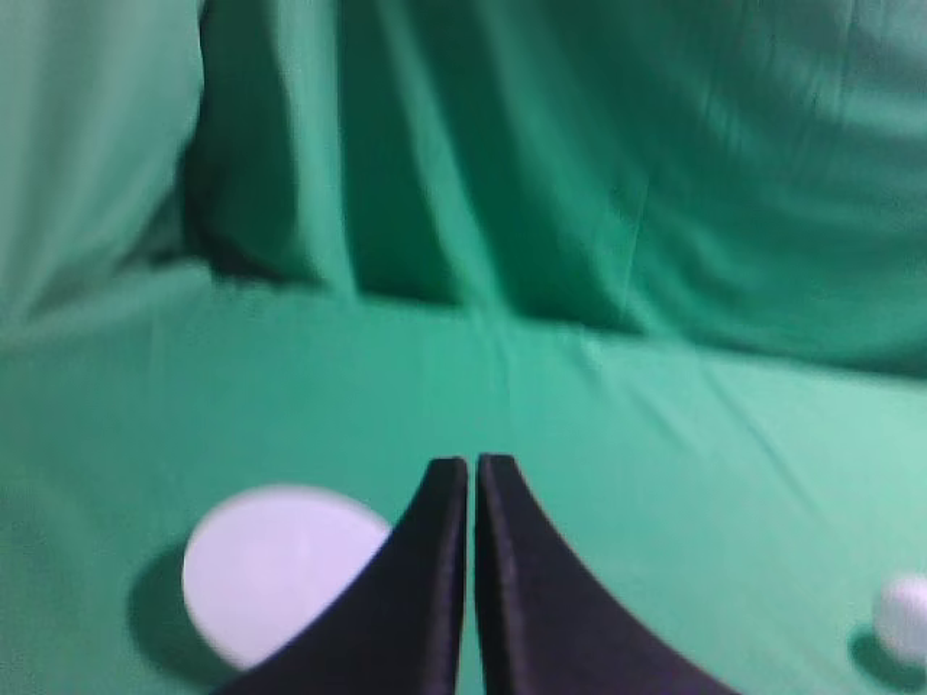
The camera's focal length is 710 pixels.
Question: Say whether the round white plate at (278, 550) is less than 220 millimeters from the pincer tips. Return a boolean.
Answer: False

